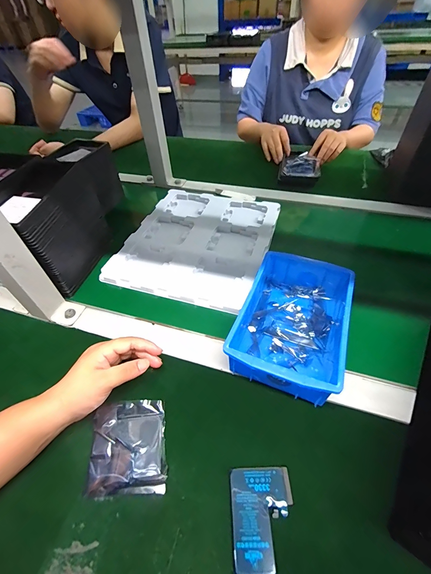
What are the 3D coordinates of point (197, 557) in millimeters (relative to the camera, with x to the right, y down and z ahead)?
(-16, 245, 252)

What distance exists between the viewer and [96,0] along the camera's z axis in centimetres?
74.7

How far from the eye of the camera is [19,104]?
1.29m

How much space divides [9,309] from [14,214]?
0.541 feet

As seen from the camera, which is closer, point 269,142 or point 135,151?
point 269,142

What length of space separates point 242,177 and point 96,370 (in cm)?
68.9

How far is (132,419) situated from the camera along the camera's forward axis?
32.4 centimetres

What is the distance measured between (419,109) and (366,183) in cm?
17.2

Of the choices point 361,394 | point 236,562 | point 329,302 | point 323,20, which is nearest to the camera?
point 236,562

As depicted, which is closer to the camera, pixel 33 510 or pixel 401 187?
pixel 33 510

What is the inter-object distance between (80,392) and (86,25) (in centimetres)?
107.8

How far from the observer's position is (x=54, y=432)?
292 mm

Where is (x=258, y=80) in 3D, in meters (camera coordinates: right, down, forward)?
(0.147, -0.711, 0.898)

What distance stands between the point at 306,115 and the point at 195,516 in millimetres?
1085

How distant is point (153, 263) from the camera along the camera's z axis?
0.51 meters

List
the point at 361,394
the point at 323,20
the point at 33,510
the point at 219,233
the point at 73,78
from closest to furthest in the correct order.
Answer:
1. the point at 33,510
2. the point at 361,394
3. the point at 219,233
4. the point at 323,20
5. the point at 73,78

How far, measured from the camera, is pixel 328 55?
33.02 inches

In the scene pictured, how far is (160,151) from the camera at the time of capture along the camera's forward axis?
671mm

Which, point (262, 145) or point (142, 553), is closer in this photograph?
point (142, 553)

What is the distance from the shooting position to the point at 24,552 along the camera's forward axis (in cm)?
25.6

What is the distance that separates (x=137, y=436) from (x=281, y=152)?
765 millimetres

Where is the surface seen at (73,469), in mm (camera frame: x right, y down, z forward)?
(-154, 198, 297)

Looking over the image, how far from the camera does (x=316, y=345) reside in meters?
0.38
